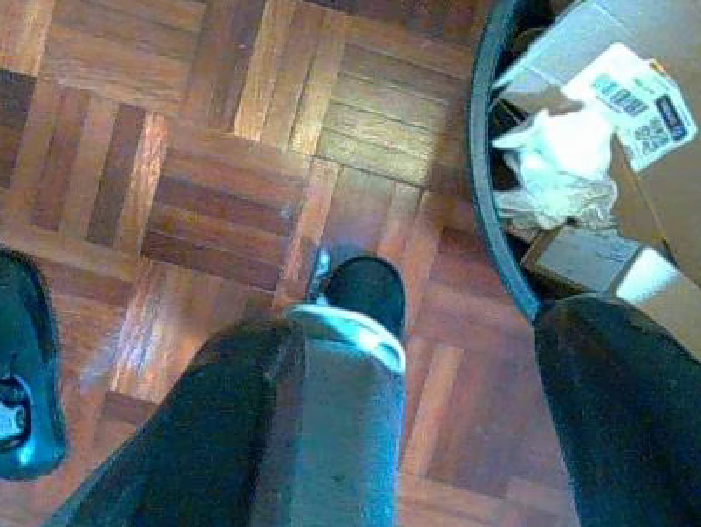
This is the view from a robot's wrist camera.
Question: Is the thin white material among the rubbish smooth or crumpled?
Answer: Crumpled up

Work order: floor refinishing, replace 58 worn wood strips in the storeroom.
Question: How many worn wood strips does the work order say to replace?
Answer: 58 strips

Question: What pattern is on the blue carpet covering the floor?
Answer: There is no blue carpet; the floor is brown wood laid in a parquet pattern.

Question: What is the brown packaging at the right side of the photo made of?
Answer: It looks like it is made of cardboard.

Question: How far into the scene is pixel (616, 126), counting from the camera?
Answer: ~39.4 centimeters

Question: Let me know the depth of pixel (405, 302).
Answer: ~60.2 centimeters

